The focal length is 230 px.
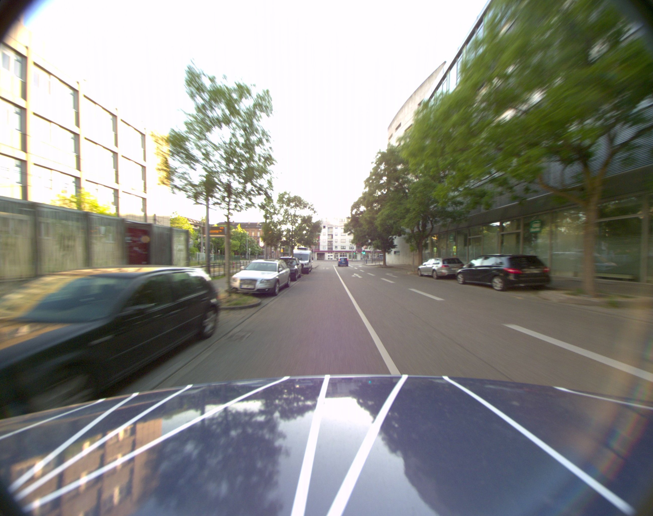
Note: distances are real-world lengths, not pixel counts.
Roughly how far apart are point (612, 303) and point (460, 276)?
6.12 metres

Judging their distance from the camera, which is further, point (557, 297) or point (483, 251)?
point (483, 251)

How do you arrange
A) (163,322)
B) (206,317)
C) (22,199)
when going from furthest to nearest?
(22,199) → (206,317) → (163,322)

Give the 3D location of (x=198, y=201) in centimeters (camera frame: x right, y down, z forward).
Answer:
(-379, -173, 673)

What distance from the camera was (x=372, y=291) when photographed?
11.1 meters

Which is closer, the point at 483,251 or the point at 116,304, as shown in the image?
the point at 116,304

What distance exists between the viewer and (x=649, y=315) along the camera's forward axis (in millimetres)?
5823

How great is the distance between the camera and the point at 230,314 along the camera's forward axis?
6625 mm

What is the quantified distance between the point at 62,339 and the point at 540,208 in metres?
17.1

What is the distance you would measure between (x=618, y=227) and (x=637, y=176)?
7.18m

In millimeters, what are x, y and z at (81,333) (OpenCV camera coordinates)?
(-2498, 739, 2329)

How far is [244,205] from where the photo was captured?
830 cm

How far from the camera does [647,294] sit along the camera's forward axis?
26.2 feet

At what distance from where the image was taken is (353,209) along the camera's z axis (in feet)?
103

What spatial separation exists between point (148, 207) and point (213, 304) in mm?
39385

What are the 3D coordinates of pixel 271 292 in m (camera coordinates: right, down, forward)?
(-2.21, 1.27, 9.05)

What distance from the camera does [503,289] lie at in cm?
925

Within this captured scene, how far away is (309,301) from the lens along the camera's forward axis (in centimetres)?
888

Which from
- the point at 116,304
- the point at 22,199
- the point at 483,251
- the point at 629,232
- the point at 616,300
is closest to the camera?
the point at 116,304

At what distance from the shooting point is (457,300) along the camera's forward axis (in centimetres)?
846

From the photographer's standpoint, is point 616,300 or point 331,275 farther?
point 331,275

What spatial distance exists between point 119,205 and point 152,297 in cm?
3650

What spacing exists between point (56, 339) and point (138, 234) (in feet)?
27.0
